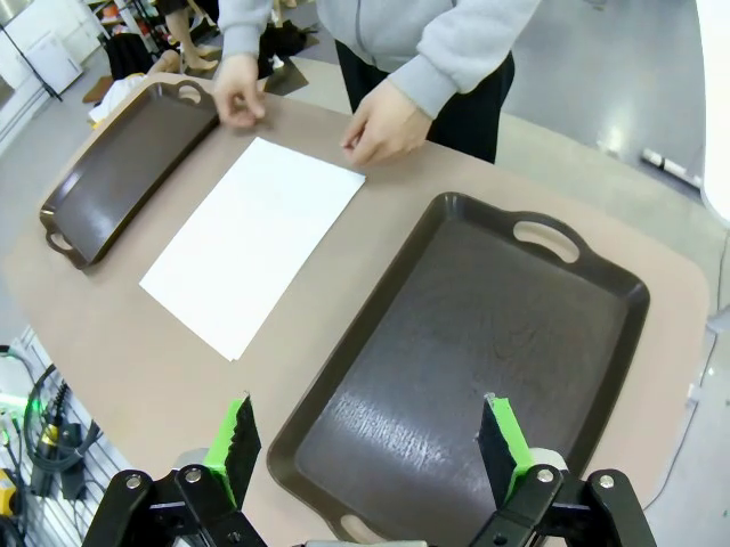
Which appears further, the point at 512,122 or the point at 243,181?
the point at 512,122

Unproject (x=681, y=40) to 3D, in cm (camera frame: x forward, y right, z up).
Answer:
(184.2, 216.6, 167.6)

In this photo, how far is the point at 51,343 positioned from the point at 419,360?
1.917ft

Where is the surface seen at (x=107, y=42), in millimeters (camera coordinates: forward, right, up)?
(2130, -1824, 1705)

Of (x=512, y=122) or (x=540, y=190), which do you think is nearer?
(x=540, y=190)

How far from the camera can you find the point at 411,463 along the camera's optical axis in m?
0.388

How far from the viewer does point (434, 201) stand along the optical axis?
18.89 inches

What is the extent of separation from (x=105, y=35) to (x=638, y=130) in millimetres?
3574

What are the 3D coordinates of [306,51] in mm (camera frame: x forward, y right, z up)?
(2141, -353, 1367)

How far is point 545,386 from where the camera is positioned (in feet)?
1.297

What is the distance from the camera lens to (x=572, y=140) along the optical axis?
1.603m

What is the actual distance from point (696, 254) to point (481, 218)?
1.472 m

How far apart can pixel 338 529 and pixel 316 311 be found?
0.246m

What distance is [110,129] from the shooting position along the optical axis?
0.709 metres

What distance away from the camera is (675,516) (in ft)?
3.011

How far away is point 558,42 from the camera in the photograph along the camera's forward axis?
1920 mm

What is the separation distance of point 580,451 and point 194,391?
442 mm

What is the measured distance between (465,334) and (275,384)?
0.220 metres

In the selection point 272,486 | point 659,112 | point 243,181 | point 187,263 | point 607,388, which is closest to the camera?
point 607,388

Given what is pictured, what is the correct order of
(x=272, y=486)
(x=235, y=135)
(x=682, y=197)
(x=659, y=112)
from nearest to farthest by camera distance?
1. (x=272, y=486)
2. (x=235, y=135)
3. (x=682, y=197)
4. (x=659, y=112)

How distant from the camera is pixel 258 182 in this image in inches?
22.92

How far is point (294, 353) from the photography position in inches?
18.26

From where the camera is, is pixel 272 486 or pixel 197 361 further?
pixel 197 361
